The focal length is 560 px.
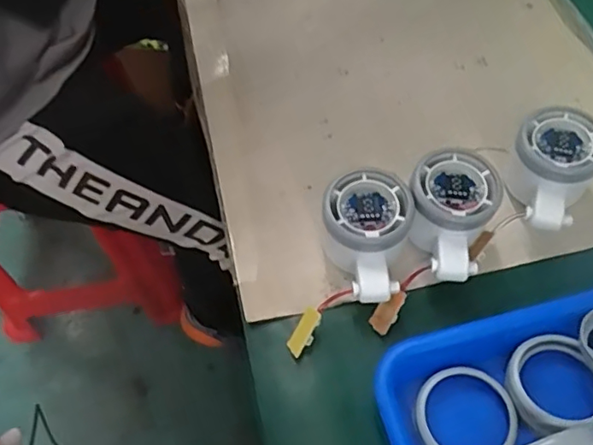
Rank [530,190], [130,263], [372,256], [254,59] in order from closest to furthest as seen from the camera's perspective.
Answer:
[372,256], [530,190], [254,59], [130,263]

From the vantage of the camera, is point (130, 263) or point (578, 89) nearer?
point (578, 89)

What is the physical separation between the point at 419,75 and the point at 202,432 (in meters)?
0.743

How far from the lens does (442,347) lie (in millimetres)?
334

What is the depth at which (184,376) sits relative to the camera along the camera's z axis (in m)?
1.030

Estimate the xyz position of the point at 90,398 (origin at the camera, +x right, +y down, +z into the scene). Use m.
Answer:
(-0.371, 0.316, 1.006)

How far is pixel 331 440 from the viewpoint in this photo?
1.108ft

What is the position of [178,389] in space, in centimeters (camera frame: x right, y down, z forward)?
(-21.5, 30.4, 101.8)

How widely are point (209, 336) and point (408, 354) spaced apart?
2.458ft

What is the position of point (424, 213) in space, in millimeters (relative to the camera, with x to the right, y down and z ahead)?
(80, -6, 351)

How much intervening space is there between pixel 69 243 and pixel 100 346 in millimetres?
266

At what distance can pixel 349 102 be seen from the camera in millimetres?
452

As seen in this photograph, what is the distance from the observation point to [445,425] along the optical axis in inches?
12.83

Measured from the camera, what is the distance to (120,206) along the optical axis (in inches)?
24.55

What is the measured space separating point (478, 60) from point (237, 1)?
22.4cm

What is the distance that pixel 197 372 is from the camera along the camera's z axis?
1.032m

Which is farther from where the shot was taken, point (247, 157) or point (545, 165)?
point (247, 157)

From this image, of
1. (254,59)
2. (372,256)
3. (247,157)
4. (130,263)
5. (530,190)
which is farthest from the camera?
(130,263)

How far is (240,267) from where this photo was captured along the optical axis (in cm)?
38.0

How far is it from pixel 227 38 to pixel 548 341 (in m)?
0.362

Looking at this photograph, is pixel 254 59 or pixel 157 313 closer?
pixel 254 59

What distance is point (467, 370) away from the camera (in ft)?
1.110

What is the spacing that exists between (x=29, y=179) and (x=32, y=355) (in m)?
0.559
